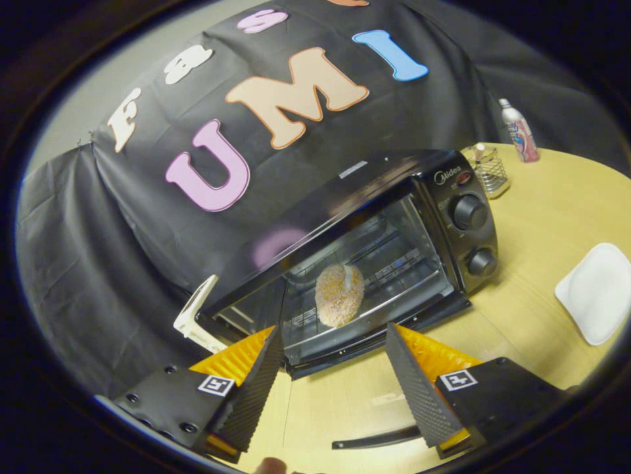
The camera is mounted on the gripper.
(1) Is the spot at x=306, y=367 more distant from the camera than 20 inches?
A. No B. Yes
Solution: A
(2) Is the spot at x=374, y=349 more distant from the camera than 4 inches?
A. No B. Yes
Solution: B
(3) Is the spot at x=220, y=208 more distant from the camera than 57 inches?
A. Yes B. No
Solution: B
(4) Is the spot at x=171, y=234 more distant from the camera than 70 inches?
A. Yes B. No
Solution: B
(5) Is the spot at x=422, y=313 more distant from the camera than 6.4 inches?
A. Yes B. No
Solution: A
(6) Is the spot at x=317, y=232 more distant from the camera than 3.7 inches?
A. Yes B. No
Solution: A
